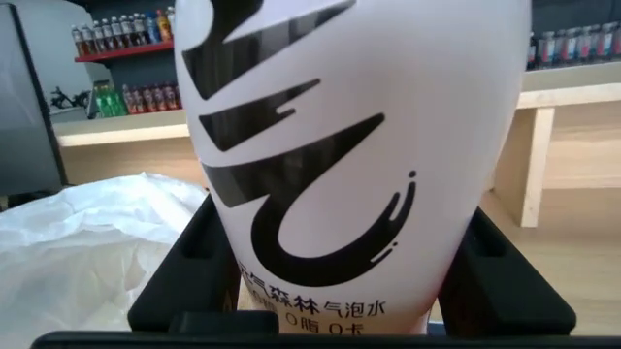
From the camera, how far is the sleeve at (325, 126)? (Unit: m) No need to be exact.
0.05 metres
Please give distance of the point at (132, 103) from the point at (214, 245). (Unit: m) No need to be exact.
1.95 metres
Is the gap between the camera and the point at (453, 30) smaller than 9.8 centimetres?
yep
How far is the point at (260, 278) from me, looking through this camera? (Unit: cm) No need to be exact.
8 centimetres
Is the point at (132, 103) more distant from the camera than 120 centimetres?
yep
